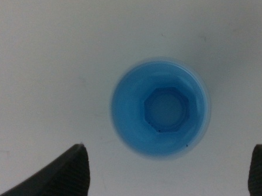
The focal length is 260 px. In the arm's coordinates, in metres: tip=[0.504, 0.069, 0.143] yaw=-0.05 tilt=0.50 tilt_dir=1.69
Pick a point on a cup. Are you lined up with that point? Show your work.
Cup: at (160, 108)
Going straight down, the gripper lands at: (174, 150)
Offset right in the picture ≈ -0.012 m
Offset up in the picture ≈ 0.039 m
Picture right, in the arm's axes = (cos(yaw), sin(yaw)) = (cos(-0.05), sin(-0.05)) = (0.999, -0.050)
Picture up, in the arm's axes = (-sin(yaw), cos(yaw)) = (0.050, 0.999)
Move = offset right × picture right + offset up × picture up = -0.012 × (0.999, -0.050) + 0.039 × (0.050, 0.999) = (-0.010, 0.040) m
Goal = tip + move = (0.504, 0.069) + (-0.010, 0.040) = (0.494, 0.109) m
Distance to move = √((-0.010)² + 0.040²) = 0.041 m
Lined up (within 0.02 m)? 0.041 ≥ 0.02, so no
